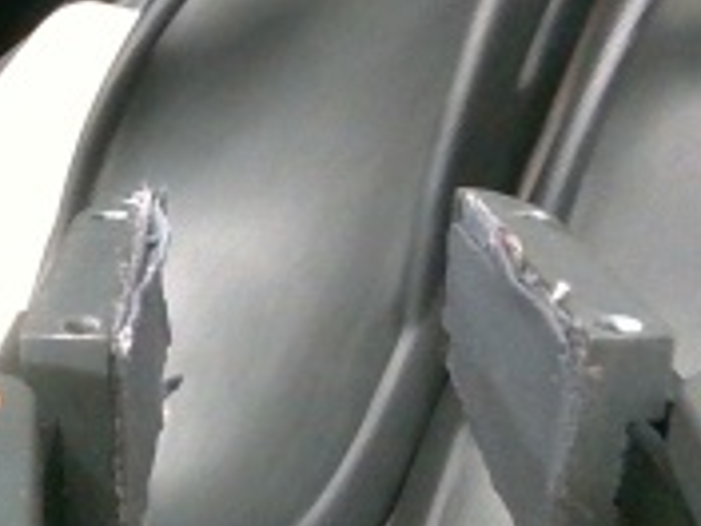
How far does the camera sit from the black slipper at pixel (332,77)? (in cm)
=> 21.2
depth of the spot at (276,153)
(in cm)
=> 20.7
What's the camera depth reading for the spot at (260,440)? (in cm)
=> 17.8
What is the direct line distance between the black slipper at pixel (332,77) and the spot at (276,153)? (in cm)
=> 2.4
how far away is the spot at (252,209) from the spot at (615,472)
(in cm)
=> 13.6
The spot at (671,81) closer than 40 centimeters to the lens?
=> Yep
